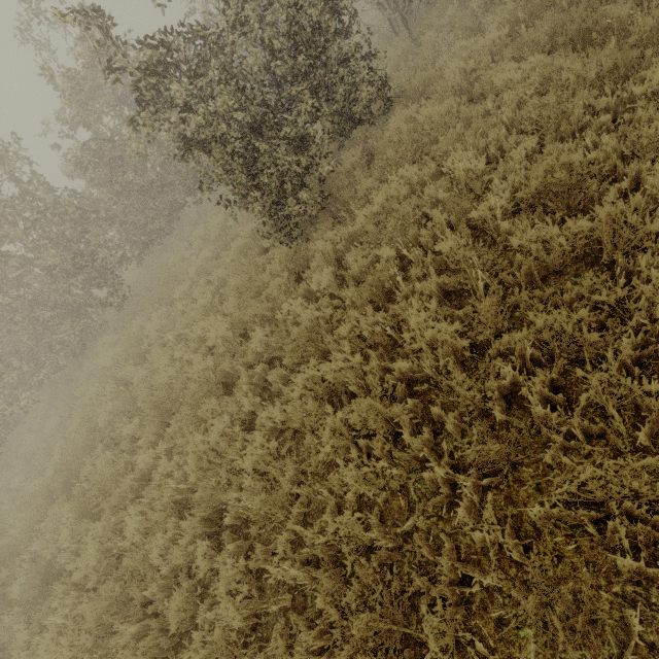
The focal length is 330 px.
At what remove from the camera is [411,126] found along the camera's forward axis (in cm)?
666

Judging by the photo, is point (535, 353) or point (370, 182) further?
point (370, 182)

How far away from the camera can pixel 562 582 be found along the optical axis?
238 cm

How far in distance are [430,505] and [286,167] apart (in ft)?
19.5

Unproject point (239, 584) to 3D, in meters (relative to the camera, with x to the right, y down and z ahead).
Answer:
(-0.98, 2.77, 3.58)

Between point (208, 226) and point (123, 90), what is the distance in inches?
180

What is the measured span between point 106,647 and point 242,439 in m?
2.84

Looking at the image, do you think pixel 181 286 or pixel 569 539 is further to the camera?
pixel 181 286

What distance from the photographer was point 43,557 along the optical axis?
20.4ft

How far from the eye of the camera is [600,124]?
13.7 ft

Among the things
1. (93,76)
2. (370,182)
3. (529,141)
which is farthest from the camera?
(93,76)

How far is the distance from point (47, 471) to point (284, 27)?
36.1ft

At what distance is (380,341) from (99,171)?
1256 cm

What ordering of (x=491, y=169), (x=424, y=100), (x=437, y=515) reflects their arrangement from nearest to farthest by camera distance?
(x=437, y=515), (x=491, y=169), (x=424, y=100)

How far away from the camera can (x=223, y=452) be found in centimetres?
493

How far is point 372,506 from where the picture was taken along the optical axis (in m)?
3.48

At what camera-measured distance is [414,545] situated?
3053 millimetres

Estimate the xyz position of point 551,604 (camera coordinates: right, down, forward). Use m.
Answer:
(1.58, 1.96, 2.35)

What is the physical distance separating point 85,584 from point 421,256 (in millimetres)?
7785

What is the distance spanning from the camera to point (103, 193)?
11.1 m

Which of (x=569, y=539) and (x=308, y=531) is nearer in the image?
(x=569, y=539)

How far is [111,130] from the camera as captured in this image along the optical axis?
11.9 metres

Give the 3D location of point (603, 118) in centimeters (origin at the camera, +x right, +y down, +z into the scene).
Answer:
(342, -262, 411)
